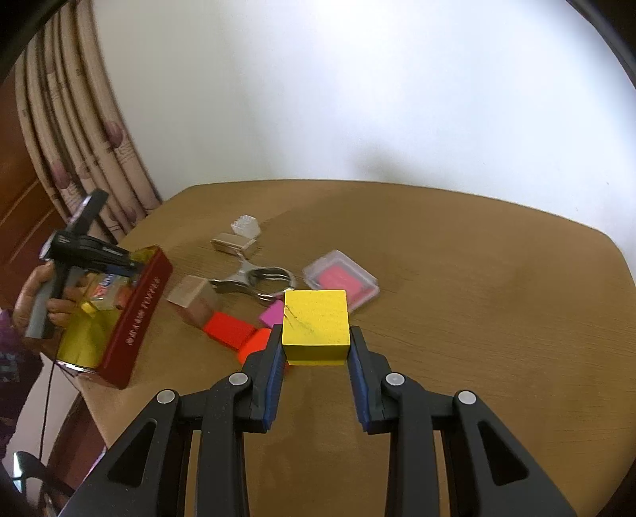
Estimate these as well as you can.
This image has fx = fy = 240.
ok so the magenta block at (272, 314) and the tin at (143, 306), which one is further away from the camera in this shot the tin
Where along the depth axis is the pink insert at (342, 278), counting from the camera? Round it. 12 in
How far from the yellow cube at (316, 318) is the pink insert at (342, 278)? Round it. 7 in
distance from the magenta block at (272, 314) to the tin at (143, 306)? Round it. 9 in
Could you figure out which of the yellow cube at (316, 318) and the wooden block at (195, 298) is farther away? the wooden block
